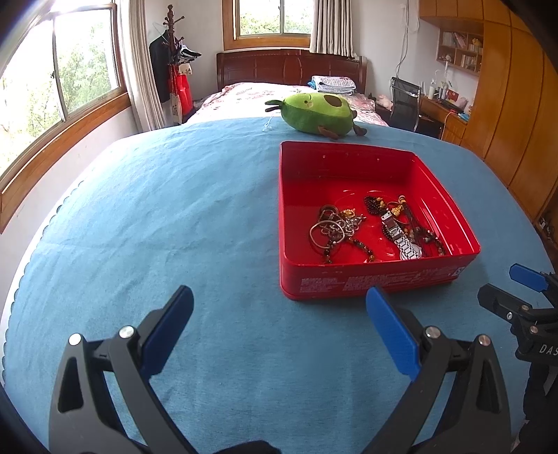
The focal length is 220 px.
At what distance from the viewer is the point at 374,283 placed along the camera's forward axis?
20.0 cm

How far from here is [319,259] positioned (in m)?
0.26

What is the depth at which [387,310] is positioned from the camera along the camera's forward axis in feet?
0.28

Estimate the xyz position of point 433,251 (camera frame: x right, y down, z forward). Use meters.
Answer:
(0.229, 0.032, 0.260)

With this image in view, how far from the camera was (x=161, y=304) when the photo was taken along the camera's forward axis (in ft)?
0.70

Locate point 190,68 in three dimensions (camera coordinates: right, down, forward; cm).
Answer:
(-96.3, -173.2, 166.3)

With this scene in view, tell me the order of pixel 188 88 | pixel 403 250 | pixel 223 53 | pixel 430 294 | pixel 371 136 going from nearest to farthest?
1. pixel 430 294
2. pixel 403 250
3. pixel 371 136
4. pixel 188 88
5. pixel 223 53

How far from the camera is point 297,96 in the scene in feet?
1.47

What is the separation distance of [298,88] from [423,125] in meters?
1.42

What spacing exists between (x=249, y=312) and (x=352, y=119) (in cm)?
50.1

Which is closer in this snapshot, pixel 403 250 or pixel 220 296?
pixel 220 296

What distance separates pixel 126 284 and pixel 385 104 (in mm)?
2873

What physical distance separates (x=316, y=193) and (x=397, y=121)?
233.3 centimetres

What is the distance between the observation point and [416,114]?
1.61 m

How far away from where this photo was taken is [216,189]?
1.160 ft

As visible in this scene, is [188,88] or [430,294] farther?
[188,88]

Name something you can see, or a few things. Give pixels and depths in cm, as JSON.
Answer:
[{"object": "blue cloth", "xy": [157, 210], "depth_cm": 32.2}]

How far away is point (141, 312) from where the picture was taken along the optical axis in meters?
0.20
